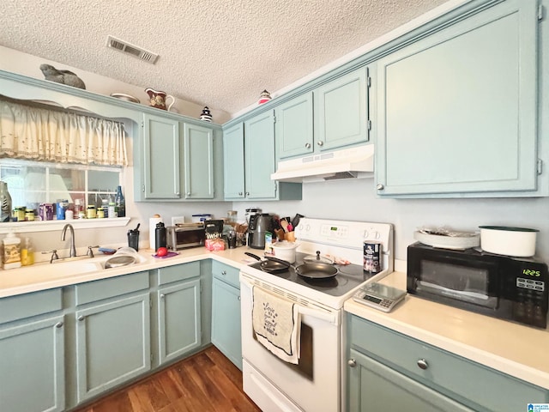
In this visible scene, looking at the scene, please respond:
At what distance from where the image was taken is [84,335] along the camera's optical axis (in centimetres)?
145

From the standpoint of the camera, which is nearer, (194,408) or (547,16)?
(547,16)

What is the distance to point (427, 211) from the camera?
54.2 inches

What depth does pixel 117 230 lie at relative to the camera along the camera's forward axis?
2.10 metres

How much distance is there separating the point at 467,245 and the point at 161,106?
259cm

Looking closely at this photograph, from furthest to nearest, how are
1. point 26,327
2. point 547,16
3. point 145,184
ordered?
point 145,184 → point 26,327 → point 547,16

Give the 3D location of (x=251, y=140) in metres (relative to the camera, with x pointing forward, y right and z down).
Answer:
(2.12, -0.22, -0.64)

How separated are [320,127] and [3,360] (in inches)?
92.8

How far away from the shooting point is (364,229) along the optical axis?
154 cm

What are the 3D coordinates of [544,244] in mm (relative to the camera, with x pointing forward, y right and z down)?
(1043, 1297, 184)

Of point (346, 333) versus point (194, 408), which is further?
point (194, 408)

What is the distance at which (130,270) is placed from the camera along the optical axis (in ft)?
5.24

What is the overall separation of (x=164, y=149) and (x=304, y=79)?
1.52m

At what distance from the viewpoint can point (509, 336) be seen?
785 millimetres

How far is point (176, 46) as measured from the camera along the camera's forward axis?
1.62m

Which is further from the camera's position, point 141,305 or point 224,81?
point 224,81

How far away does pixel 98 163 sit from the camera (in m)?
1.98

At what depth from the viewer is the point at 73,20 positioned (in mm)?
1381

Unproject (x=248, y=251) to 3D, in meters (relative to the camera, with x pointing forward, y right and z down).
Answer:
(2.03, -0.25, 0.43)

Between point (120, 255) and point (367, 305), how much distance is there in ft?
6.47

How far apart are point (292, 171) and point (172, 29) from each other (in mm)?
1247

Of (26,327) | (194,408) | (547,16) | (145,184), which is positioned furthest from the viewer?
(145,184)

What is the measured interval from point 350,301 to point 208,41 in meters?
1.93
